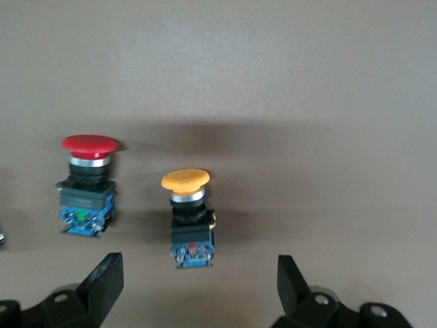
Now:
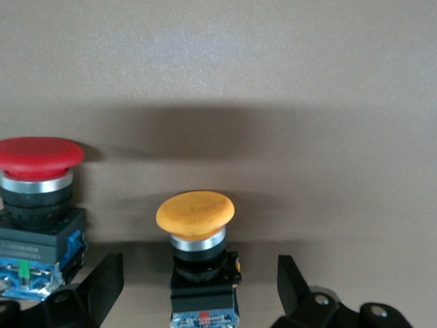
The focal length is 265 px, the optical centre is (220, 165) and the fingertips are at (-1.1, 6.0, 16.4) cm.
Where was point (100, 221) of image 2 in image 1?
[124, 190]
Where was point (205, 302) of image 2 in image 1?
[192, 236]
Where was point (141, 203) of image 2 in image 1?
[151, 178]
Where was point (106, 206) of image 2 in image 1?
[128, 179]
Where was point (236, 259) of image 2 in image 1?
[213, 213]
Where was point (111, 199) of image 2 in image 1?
[132, 175]
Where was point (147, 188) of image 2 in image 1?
[155, 167]
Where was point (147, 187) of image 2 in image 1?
[155, 167]
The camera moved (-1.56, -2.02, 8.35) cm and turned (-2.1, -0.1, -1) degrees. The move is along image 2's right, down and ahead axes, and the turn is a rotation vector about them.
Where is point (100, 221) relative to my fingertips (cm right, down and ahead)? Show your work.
In image 1: (124, 190)
Lens distortion: small
Corrected for the turn = (124, 190) rotated by (2.1, 0.1, 1) degrees = (124, 179)
Disparity in y = 179 - 221 = -42 px
Pixels from centre = 179 - 165 = 14 px
Depth = (focal length * move down - pixels from centre * move ahead) / disparity = (265 * (-2.02) - 14 * 8.35) / (-42) = (-535.3 - 116.9) / (-42) = -652.2 / (-42) = 15.5 cm
Right of the camera = (x - centre x) * depth / focal length = (100 - 220) * 15.5 / 265 = -7.0 cm
Down from the camera = (y - centre y) * depth / focal length = (221 - 165) * 15.5 / 265 = 3.3 cm
Offset = (right, down, depth) - fingertips = (-7.0, 3.3, 15.5) - (-1.1, 6.0, 16.4) = (-5.9, -2.7, -0.9) cm
Between the fingers? no
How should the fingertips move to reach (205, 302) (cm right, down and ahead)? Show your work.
In image 1: (192, 236)
Lens distortion: small
Corrected for the turn = (192, 236) rotated by (2.1, 0.1, 1) degrees = (192, 225)
Disparity in y = 225 - 302 = -77 px
Pixels from centre = 225 - 165 = 60 px
Depth = (focal length * move down - pixels from centre * move ahead) / disparity = (265 * (-2.02) - 60 * 8.35) / (-77) = (-535.3 - 501) / (-77) = -1036.3 / (-77) = 13.5 cm
Right of the camera = (x - centre x) * depth / focal length = (205 - 220) * 13.5 / 265 = -0.8 cm
Down from the camera = (y - centre y) * depth / focal length = (302 - 165) * 13.5 / 265 = 7.0 cm
Offset = (right, down, depth) - fingertips = (-0.8, 7.0, 13.5) - (-1.1, 6.0, 16.4) = (0.3, 1.0, -2.9) cm
Between the fingers? maybe
